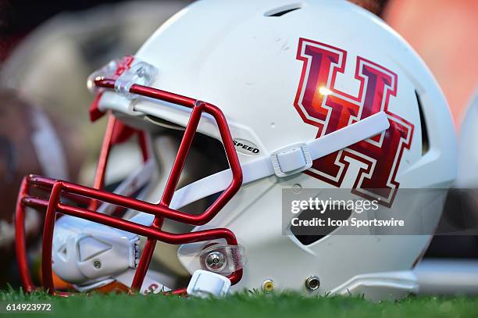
Q: Distance between the white strap seen at (279,159) and the white chin strap buckle seen at (208,284) please
In metres, please.
A: ~0.115 metres
Q: Calculate the distance from the spot at pixel (283,234) to the football helmet chin strap seen at (120,248). In metres, please.
A: ~0.134 metres
Q: What's the length of the vector from the spot at pixel (302,25) to the spot at pixel (234,142), in metres?
A: ~0.118 metres
Q: From the camera, how far is the spot at pixel (283,234), in metres?
A: ~0.876 metres
Q: what depth is the white chin strap buckle seen at (208,284) at
In metres, please.
A: ~0.842 metres
Q: Could you check if the white strap seen at (279,159) is closer to the camera than 0.5 metres?
A: no
